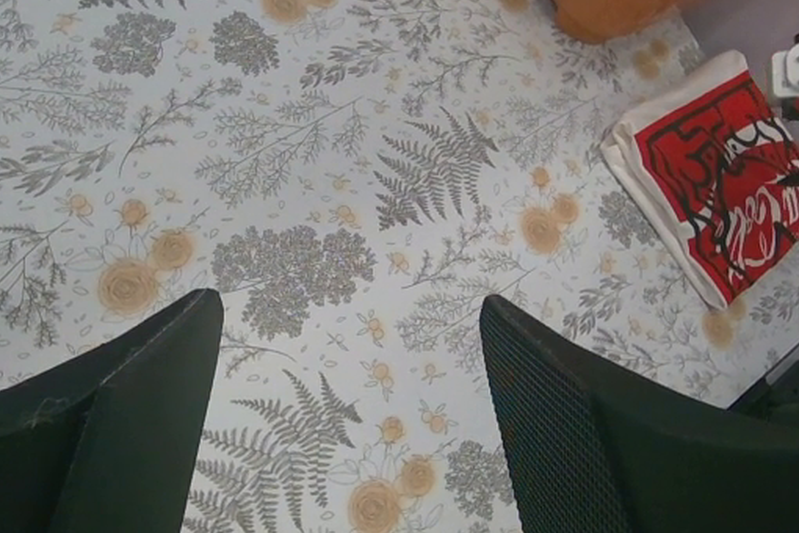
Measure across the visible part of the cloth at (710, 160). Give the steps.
Actual span ≈ 21.3 cm
Edges: (665, 95), (780, 259)
Span in the image = √((780 − 665)² + (259 − 95)²) = 200 px
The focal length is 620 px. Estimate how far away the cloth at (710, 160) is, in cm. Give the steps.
Depth = focal length × actual span ÷ span in the image = 620 × 21.3 ÷ 200 = 66.0 cm
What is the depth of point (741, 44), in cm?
74.7
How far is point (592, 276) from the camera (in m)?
0.58
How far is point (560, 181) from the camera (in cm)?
60.3
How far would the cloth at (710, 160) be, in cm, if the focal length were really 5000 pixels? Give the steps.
Depth = focal length × actual span ÷ span in the image = 5000 × 21.3 ÷ 200 = 532.5 cm
